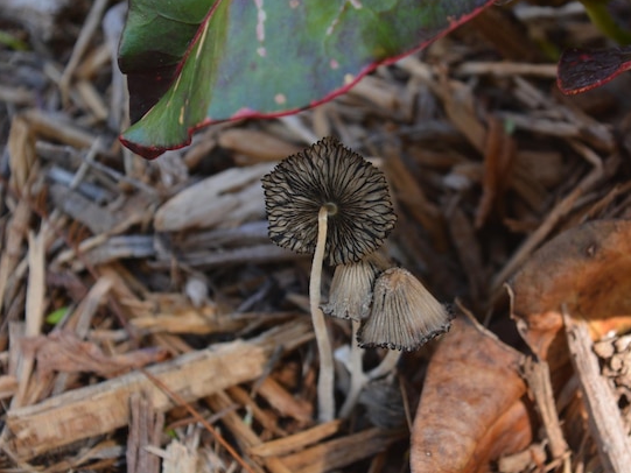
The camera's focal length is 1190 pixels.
Prompt: I'd like to know the width of the splintered wood seen at (x=119, y=393). [cm] Digits only.
Response: 1.0

Prompt: Between the small mushroom seen at (x=328, y=224) and the mushroom cluster seen at (x=351, y=242), how far is it (cm)? Digits only.
Response: 0.7

Prompt: Please work out how wide the small mushroom seen at (x=328, y=224) is. [cm] Digits only.
Response: 2.5

Prompt: So how long's the small mushroom seen at (x=328, y=224) (cm)? Digits only.
Response: 5.6

Prompt: Depth estimate for the twig seen at (x=197, y=417), please. [cm] Digits only.
Response: 26.7

